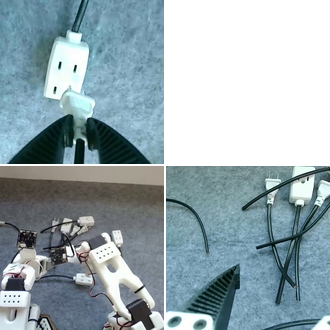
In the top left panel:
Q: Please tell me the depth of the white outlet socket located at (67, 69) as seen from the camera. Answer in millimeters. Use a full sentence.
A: The depth of the white outlet socket located at (67, 69) is 155 mm.
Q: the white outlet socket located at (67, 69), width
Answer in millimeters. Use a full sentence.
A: The real-world width of the white outlet socket located at (67, 69) is close to 29 mm.
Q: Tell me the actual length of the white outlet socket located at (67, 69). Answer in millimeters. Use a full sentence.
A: The longest measurement of the white outlet socket located at (67, 69) is around 54 mm.
